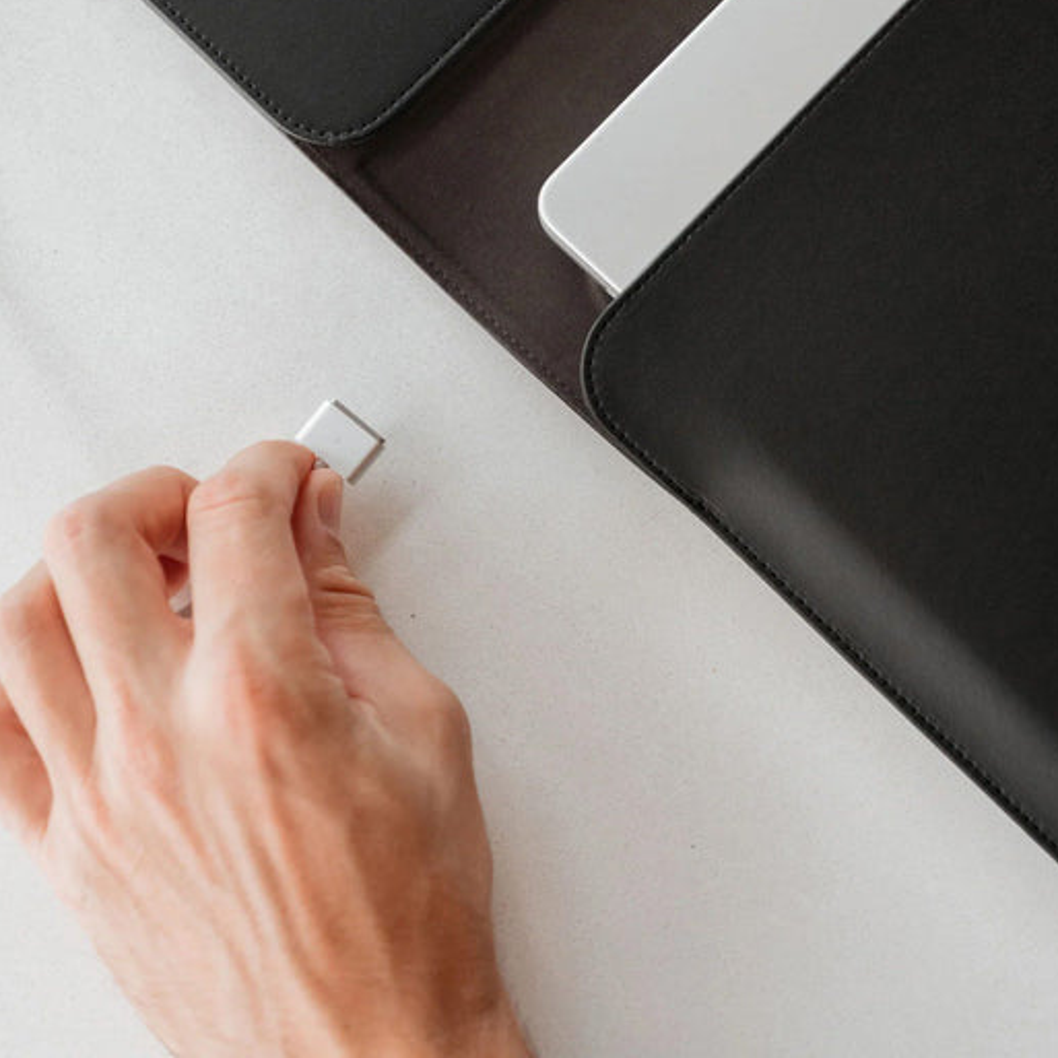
**Question:** To grasp the white connector plug, what opening width is needed?
**Answer:** about 0.015m

**Question:** Range to the white connector plug?
**Answer:** about 0.473m

